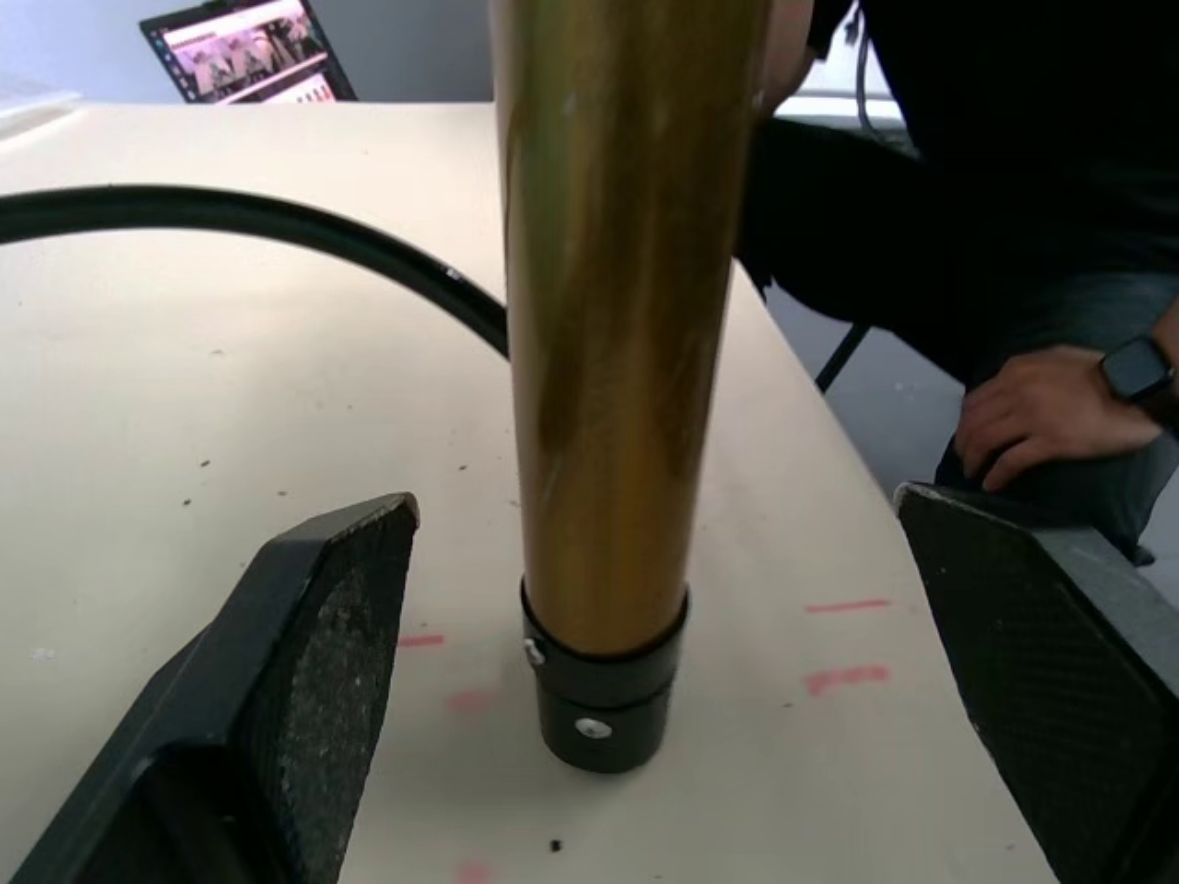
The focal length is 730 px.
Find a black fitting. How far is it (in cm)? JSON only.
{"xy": [603, 704], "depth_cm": 12.4}
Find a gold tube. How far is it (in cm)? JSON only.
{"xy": [623, 96], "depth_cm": 6.9}
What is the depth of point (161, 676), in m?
0.062
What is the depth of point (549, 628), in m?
0.118
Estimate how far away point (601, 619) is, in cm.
11.2
